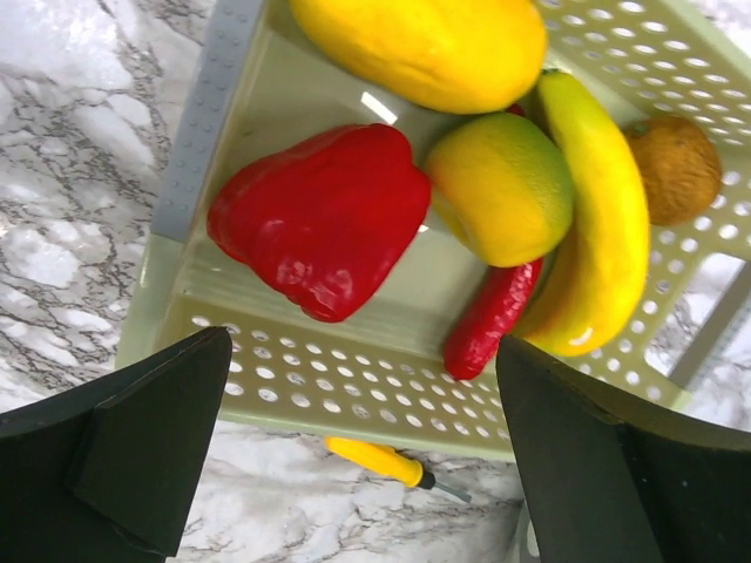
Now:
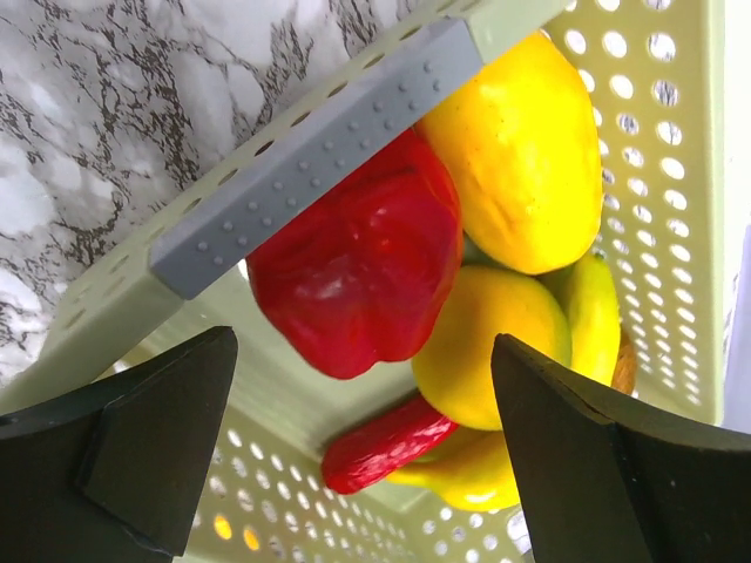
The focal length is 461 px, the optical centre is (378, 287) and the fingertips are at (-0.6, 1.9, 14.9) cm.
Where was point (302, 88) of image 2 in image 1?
[167, 81]
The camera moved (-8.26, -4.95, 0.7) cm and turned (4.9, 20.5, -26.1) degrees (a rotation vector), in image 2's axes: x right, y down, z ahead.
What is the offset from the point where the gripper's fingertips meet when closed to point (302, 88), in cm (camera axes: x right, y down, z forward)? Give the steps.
Same point in image 1: (167, 81)
Lens distortion: small
Corrected for the turn = (167, 81) rotated by (-4.9, -20.5, 26.1) degrees = (81, -36)
Parallax in x = 81 - 302 = -221 px
Pixels from centre = 81 - 378 = -297 px
Depth = (focal length · move right - pixels from centre · move ahead) / parallax = (461 · (-8.26) - (-297) · 0.7) / (-221) = (-3807.86 - (-207.9)) / (-221) = -3599.96 / (-221) = 16.3 cm
Right of the camera = (x - centre x) · depth / focal length = (302 - 378) · 16.3 / 461 = -2.7 cm
Down from the camera = (y - centre y) · depth / focal length = (88 - 287) · 16.3 / 461 = -7.0 cm
Offset = (right, down, depth) - fingertips = (-2.7, -7.0, 16.3) - (-0.6, 1.9, 14.9) = (-2.1, -8.9, 1.4) cm
Between the fingers? no
